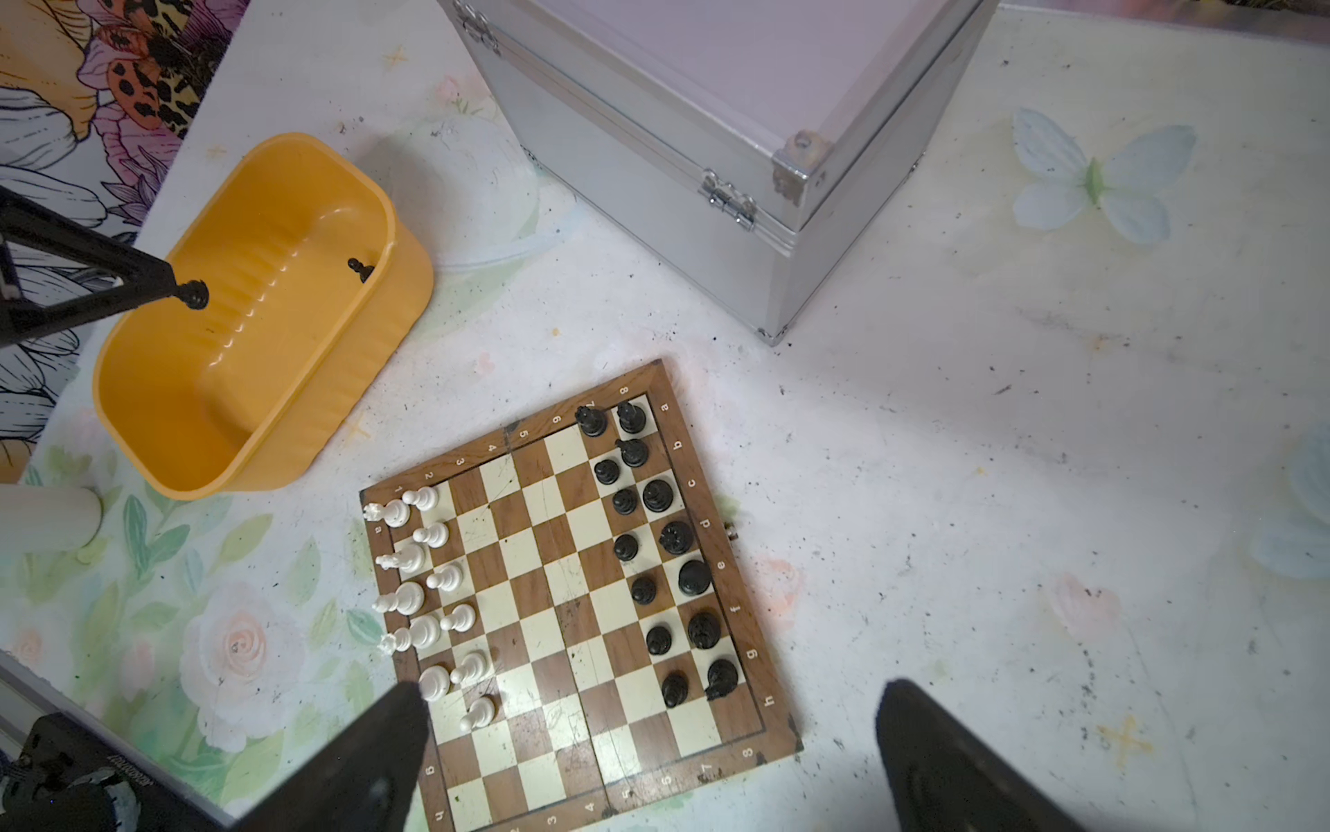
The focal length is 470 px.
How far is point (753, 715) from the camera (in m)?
0.27
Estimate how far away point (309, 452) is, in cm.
35.5
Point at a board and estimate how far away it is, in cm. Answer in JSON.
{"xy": [584, 749], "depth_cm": 28.6}
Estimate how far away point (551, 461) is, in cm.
31.9
